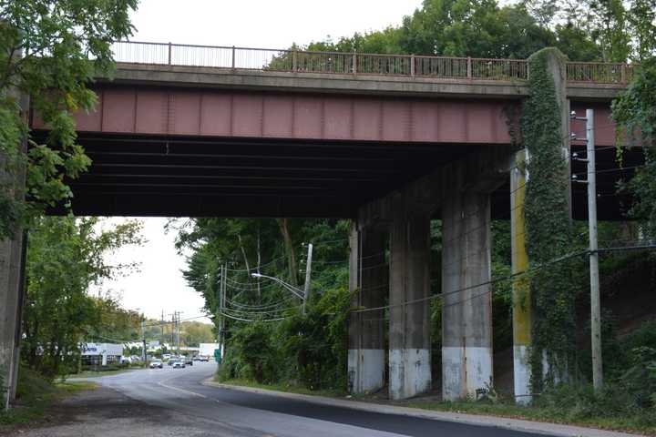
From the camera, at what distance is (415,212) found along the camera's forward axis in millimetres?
36188

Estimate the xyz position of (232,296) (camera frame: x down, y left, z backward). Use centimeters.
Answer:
(738, 902, -7406)

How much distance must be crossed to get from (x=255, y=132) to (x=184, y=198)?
13646 millimetres

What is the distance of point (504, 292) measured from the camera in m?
40.4

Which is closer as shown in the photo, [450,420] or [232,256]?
[450,420]

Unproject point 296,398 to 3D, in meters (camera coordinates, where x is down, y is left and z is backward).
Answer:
(8.81, 1.54, -38.25)

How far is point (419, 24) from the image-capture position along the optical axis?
2274 inches

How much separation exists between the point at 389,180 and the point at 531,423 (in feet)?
54.0

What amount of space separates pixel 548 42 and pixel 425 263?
28.1 m

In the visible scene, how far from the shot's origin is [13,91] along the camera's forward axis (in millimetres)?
24609

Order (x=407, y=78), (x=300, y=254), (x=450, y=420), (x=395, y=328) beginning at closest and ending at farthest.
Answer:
(x=450, y=420) < (x=407, y=78) < (x=395, y=328) < (x=300, y=254)

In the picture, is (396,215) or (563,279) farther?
(396,215)

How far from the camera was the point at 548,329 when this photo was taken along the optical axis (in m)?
25.4

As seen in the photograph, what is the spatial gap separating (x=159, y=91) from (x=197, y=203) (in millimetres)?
13675

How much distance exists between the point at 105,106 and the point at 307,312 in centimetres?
2240

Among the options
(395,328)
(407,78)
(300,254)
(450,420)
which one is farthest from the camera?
(300,254)

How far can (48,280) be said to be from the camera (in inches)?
1756

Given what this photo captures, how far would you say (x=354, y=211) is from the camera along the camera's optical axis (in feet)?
138

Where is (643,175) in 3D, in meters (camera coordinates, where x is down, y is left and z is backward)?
(-1.37, -10.03, -24.83)

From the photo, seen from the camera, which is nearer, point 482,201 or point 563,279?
point 563,279

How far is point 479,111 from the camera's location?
2786 centimetres

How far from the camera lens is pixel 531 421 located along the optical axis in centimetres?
2167

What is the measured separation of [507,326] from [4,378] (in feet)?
82.1
